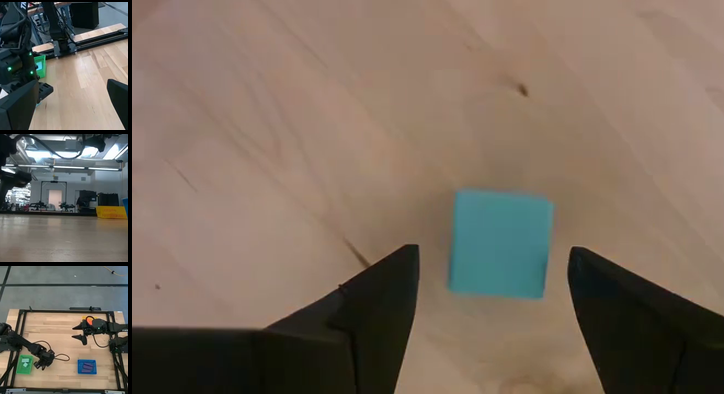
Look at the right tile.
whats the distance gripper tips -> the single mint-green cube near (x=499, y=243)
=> Looks like 0.2 in.
